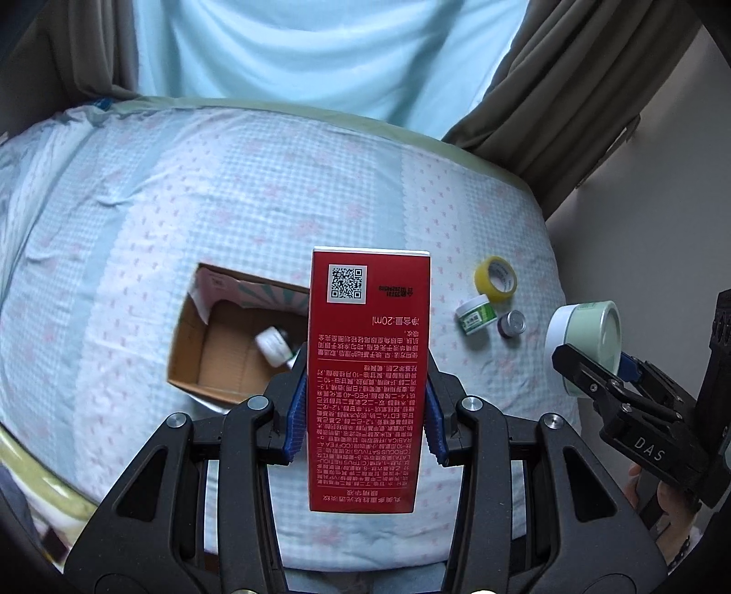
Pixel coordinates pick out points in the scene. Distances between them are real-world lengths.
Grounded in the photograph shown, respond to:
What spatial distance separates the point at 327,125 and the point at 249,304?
19.44 inches

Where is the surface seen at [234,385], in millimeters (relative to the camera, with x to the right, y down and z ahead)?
(-197, 158, 365)

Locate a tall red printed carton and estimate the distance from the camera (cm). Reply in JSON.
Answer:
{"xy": [369, 379], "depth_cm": 8.5}

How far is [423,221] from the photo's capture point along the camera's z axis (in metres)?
0.590

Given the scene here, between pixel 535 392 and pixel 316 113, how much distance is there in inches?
33.99

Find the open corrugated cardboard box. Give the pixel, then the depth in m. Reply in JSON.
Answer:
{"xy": [214, 360], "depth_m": 0.370}

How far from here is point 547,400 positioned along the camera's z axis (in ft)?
1.603

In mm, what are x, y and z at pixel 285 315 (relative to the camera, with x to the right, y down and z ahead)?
(-128, 55, 431)

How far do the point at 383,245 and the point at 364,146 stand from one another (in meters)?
0.282

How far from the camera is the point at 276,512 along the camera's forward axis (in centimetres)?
29.4

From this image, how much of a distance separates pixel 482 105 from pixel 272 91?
694 millimetres

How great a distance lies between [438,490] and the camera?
366 mm

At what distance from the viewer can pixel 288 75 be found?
2.411 ft

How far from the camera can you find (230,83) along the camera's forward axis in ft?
2.420

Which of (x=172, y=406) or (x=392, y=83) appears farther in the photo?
(x=392, y=83)

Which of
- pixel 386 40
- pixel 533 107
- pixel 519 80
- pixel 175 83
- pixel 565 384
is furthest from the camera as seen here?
pixel 175 83

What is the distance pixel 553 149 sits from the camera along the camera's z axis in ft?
2.335

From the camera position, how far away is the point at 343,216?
21.24 inches

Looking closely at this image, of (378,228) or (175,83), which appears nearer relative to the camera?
(378,228)
